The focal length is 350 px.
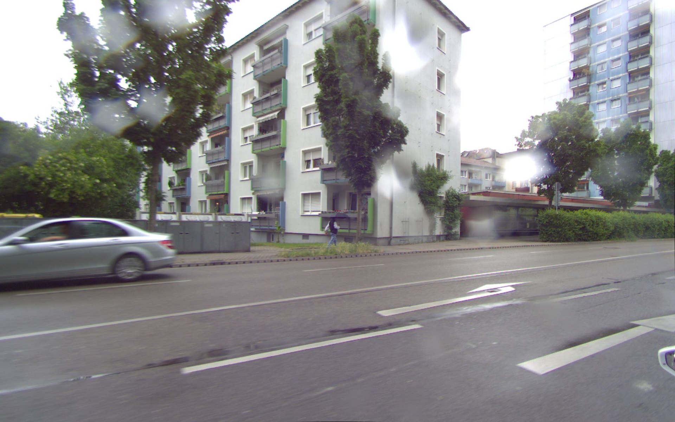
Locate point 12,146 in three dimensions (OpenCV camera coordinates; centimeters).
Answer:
(-1570, -310, 1660)

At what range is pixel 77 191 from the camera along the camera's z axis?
1741 centimetres

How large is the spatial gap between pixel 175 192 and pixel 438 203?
27.4m

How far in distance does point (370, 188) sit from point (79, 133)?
1680 centimetres

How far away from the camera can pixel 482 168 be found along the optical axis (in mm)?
72865

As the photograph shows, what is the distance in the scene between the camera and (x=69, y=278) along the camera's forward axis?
25.3 feet

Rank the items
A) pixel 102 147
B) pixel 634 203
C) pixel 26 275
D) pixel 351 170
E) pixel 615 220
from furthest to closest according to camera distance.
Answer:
pixel 634 203 → pixel 615 220 → pixel 102 147 → pixel 351 170 → pixel 26 275

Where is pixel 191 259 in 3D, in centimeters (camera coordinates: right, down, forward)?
(-366, 108, 855)

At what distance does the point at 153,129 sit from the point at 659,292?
13.3 m

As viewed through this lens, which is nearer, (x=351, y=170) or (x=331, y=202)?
(x=351, y=170)

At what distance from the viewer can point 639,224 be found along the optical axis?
106ft

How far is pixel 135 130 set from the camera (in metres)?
10.2

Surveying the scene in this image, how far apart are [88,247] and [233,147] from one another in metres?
22.9

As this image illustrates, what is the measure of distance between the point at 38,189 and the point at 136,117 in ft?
36.9

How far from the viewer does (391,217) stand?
19802 millimetres

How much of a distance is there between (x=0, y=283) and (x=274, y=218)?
1746 cm

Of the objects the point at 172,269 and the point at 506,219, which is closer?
the point at 172,269

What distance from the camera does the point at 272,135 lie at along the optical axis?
24.5 m

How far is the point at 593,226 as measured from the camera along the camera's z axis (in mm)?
27107

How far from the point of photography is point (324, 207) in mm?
21371

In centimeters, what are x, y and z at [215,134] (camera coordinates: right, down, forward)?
(-1176, -712, 3261)

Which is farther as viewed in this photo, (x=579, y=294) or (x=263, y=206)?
(x=263, y=206)

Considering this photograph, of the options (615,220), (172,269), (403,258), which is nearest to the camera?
(172,269)
